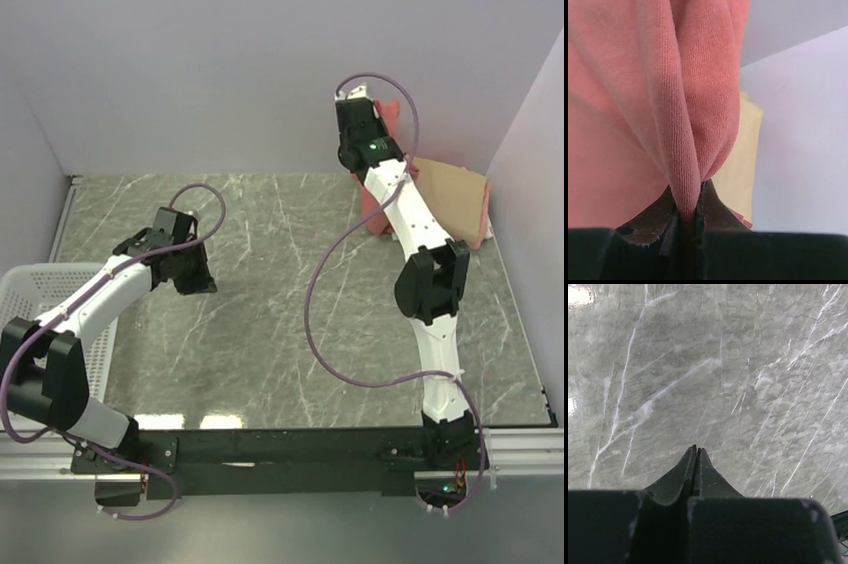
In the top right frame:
Question: distance from camera to the red shirt @ 613,120?
[A] 174 millimeters [B] 98 millimeters
Answer: A

Question: The tan shirt @ 741,161 vs point 619,143: how much deeper into the scene is the first?
[A] 226 millimeters [B] 107 millimeters [C] 51 millimeters
Answer: A

Question: Give me the depth of point 812,168.
[A] 241 millimeters [B] 445 millimeters [C] 1520 millimeters [D] 823 millimeters
Answer: B

